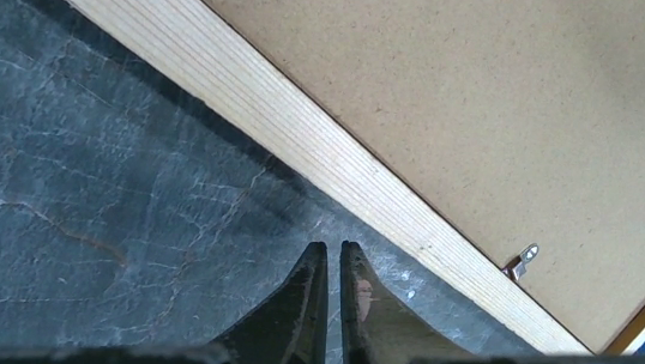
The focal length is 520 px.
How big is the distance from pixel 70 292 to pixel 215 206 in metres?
0.041

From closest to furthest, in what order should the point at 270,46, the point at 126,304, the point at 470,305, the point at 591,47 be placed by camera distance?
the point at 270,46
the point at 126,304
the point at 591,47
the point at 470,305

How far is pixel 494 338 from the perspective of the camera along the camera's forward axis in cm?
23.8

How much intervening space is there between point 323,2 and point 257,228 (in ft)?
0.214

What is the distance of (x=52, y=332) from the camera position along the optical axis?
13.3 cm

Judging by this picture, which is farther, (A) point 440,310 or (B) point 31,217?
(A) point 440,310

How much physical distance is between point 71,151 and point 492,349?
0.204m

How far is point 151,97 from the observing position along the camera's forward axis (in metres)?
0.118

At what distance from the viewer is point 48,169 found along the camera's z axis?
0.375 feet

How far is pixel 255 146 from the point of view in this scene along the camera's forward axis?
0.135 metres

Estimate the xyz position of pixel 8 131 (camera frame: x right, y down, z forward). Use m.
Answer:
(-0.064, -0.010, 0.107)

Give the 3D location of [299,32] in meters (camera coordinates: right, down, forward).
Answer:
(-0.005, -0.032, 0.113)

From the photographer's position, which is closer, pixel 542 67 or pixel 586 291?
pixel 542 67

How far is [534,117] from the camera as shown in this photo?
0.163m

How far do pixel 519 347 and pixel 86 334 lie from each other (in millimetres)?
202

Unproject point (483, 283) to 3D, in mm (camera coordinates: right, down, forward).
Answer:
(56, 35, 177)

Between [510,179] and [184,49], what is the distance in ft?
0.390

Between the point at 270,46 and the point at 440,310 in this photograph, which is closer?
the point at 270,46

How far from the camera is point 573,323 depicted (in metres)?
0.243

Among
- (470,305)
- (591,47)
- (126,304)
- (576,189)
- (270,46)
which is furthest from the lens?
(470,305)

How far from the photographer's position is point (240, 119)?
0.108 m

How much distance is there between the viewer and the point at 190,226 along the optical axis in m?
0.137

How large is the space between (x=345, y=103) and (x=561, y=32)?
74 mm
